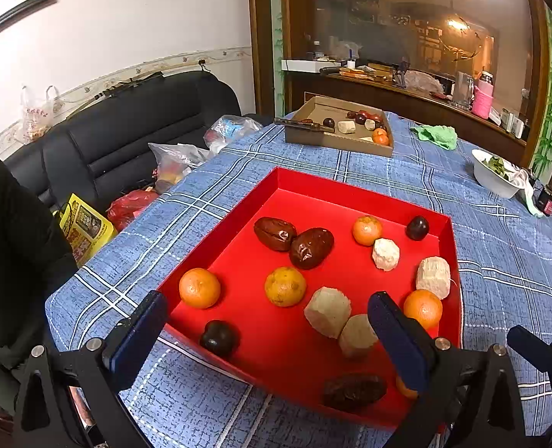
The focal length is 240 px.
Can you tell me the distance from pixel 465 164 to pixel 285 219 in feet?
1.59

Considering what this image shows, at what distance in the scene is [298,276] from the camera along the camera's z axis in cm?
18.2

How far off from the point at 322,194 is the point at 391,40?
3.519ft

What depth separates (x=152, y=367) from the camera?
0.437 ft

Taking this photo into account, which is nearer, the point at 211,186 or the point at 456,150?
the point at 211,186

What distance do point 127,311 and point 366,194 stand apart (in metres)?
0.28

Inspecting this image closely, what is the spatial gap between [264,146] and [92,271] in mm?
330

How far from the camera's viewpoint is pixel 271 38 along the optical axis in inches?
43.60

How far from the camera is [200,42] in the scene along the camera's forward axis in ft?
3.45

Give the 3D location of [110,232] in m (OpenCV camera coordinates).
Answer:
(-0.464, 0.024, 0.544)

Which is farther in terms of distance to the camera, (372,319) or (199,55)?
(199,55)

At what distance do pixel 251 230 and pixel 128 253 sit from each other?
13.8cm

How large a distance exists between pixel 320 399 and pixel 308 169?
316mm

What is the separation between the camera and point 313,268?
0.21 m

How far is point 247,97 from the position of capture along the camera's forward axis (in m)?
1.48

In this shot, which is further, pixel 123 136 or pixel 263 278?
pixel 123 136

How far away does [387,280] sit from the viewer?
0.20 meters

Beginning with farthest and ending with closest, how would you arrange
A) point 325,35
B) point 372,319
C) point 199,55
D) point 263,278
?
point 199,55, point 325,35, point 263,278, point 372,319

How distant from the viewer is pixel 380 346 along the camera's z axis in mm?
156

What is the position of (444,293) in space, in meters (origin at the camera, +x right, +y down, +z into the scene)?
(0.152, 0.063, 0.166)

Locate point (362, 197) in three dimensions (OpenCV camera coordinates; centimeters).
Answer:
(10.3, -3.2, 26.9)

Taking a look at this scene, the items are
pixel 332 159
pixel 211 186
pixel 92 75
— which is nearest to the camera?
pixel 211 186

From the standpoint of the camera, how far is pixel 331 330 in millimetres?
153
